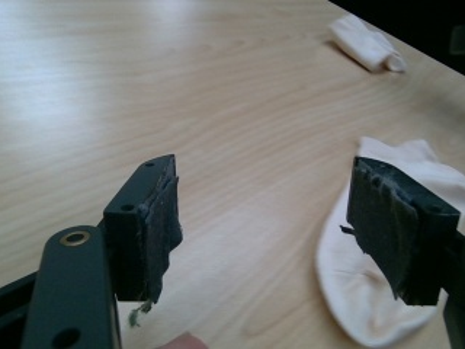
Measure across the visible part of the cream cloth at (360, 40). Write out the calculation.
True span ≈ 11.0 cm
Edges: (334, 21), (402, 72)
Span in pixels = √((402 - 334)² + (72 - 21)²) = 85 px
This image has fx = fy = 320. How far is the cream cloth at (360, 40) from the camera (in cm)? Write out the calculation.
Depth = focal length × true span / span in pixels = 320 × 11.0 / 85 = 41.4 cm
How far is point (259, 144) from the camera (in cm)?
22.6
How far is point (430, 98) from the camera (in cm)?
37.8
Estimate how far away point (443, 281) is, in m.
0.072
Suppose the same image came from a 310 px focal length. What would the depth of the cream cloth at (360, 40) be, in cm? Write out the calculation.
Depth = focal length × true span / span in pixels = 310 × 11.0 / 85 = 40.1 cm
